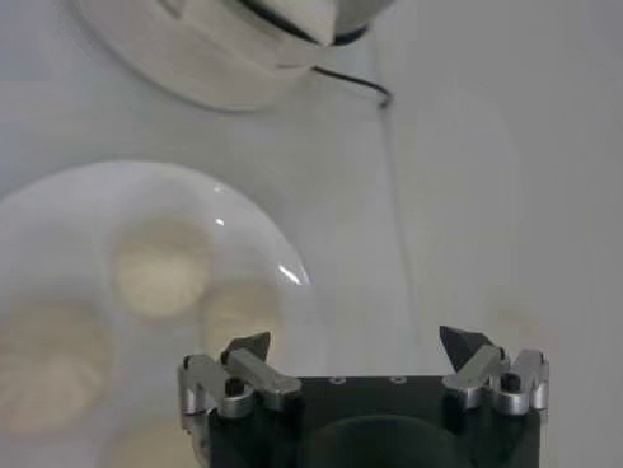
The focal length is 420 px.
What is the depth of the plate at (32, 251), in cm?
30.6
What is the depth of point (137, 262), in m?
0.344
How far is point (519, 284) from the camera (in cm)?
50.2
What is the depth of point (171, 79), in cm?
38.6
